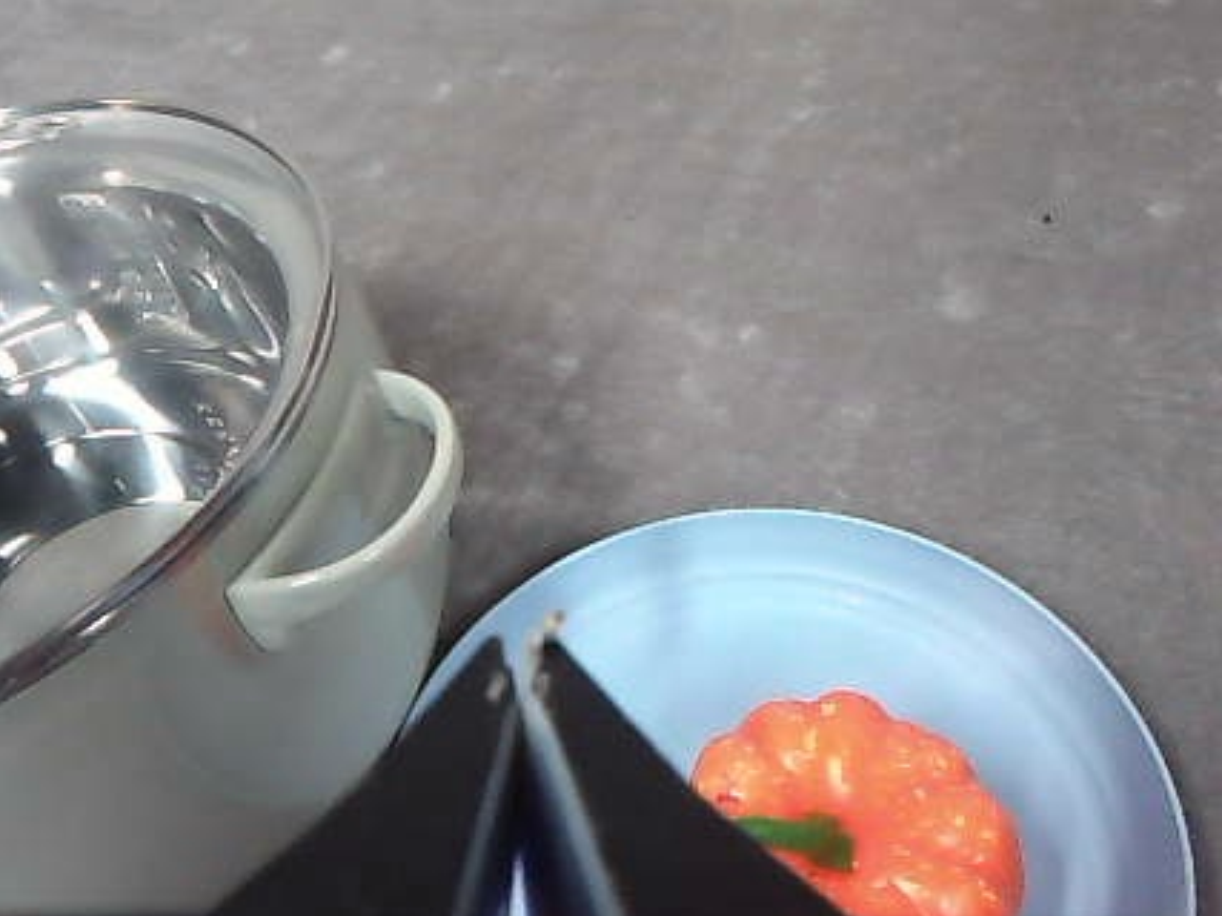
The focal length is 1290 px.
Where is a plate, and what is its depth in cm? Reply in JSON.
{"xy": [705, 614], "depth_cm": 38.9}
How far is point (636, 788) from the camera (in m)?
0.096
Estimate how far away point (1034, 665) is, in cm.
34.7
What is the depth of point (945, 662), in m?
0.362
